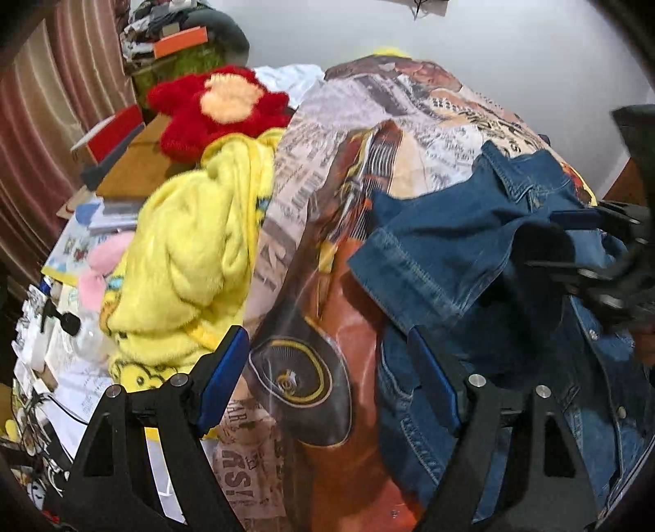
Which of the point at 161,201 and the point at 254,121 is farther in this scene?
the point at 254,121

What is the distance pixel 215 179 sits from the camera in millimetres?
224

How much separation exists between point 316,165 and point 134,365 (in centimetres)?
32.0

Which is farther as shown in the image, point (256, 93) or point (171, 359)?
point (256, 93)

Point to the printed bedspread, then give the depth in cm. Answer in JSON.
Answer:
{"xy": [352, 172], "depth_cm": 29.9}

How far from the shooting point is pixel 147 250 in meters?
0.18

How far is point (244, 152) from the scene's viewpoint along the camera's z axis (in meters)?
0.28

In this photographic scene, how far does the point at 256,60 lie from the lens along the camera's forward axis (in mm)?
1160

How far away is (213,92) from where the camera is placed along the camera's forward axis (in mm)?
348

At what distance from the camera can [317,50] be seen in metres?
1.08

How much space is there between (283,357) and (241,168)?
0.20 meters

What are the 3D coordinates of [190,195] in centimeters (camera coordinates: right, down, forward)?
(-12.7, -6.3, 20.3)

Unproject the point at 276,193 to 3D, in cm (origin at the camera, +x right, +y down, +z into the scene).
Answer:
(-5.5, -7.5, 25.7)

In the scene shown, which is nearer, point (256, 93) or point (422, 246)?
point (422, 246)

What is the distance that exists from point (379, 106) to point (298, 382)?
520 millimetres

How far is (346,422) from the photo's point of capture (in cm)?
18.4

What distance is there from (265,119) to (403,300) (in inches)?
16.37

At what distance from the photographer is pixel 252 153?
0.28 meters
